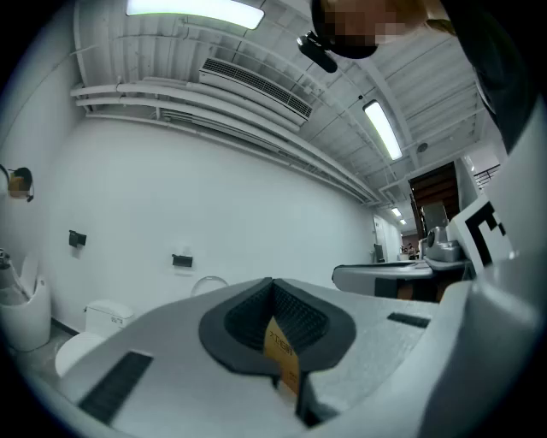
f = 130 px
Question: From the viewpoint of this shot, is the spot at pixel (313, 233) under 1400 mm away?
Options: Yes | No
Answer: No

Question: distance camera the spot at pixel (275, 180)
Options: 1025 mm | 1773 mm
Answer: 1773 mm

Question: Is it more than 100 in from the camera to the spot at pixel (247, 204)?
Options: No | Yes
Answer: No

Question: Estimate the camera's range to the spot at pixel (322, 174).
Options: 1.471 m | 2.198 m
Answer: 2.198 m

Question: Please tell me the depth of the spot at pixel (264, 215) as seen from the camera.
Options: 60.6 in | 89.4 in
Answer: 60.6 in

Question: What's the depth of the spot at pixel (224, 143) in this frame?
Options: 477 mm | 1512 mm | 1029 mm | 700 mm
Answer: 1512 mm

